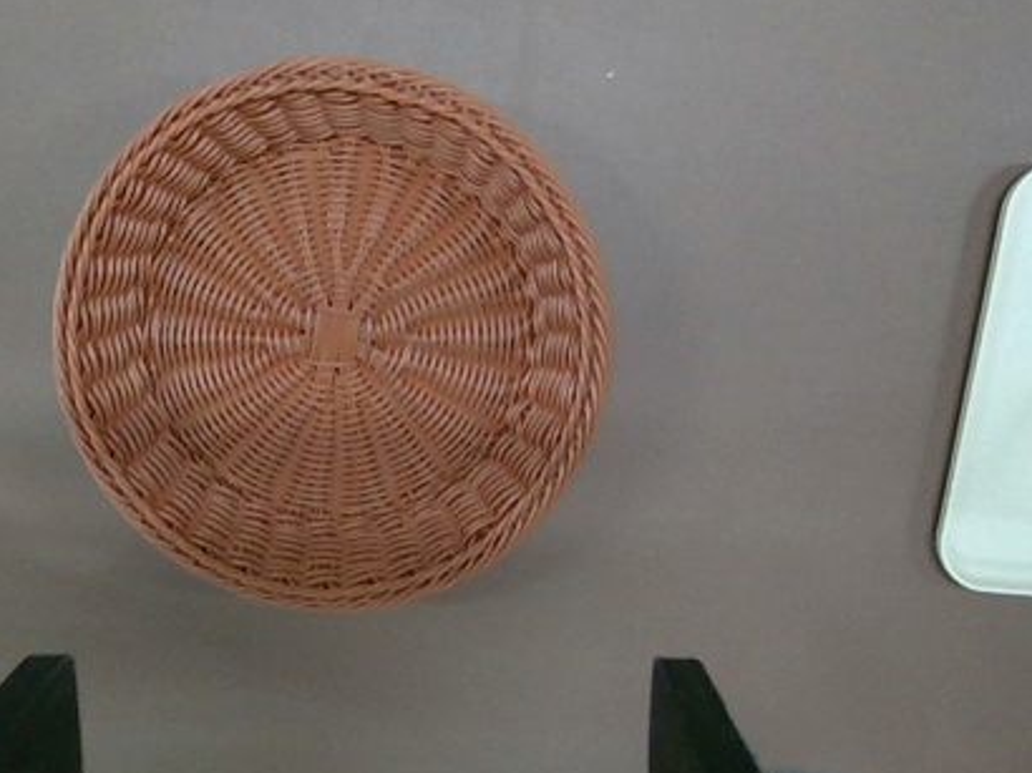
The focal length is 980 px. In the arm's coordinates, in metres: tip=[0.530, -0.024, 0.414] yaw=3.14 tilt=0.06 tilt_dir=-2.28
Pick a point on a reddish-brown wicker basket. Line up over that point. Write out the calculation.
Reddish-brown wicker basket: pixel (333, 321)
Where the gripper would land: (393, 366)
Gap right in the image ≈ -0.034 m
Gap up in the image ≈ 0.027 m
Image right, in the arm's axes = (cos(yaw), sin(yaw)) = (cos(3.14), sin(3.14)) = (-1.000, 0.002)
Image up, in the arm's axes = (-sin(yaw), cos(yaw)) = (-0.002, -1.000)
Move = gap right · image right + gap up · image up = -0.034 · (-1.000, 0.002) + 0.027 · (-0.002, -1.000) = (0.034, -0.027) m
New position = tip + move = (0.530, -0.024) + (0.034, -0.027) = (0.564, -0.051) m
Length of the move = √(0.034² + (-0.027)²) = 0.043 m
Lined up to begin with (within 0.02 m)? 0.043 ≥ 0.02, so no
